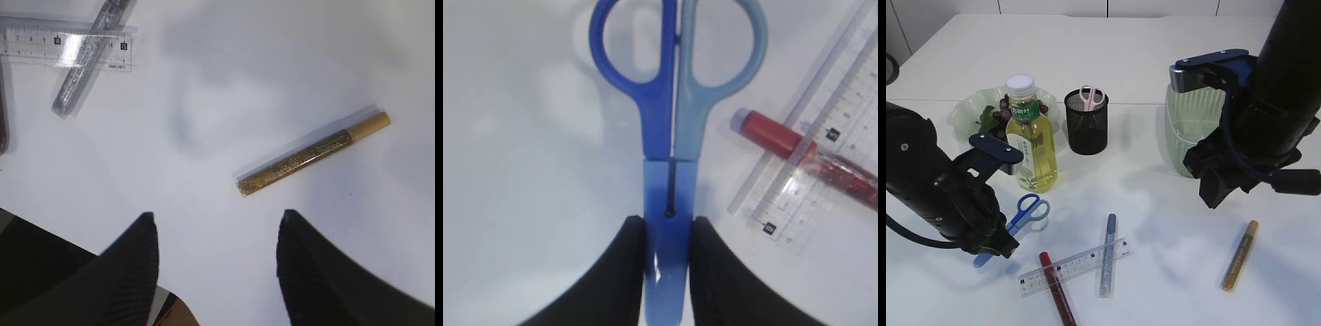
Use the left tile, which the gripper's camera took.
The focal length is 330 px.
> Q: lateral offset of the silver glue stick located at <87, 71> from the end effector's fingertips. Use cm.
9.7 centimetres left to line up with the silver glue stick located at <87, 71>.
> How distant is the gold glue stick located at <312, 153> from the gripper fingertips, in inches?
Estimated at 6.5 inches.
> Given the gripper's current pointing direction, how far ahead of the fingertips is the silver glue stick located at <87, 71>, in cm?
The silver glue stick located at <87, 71>: 16.8 centimetres.
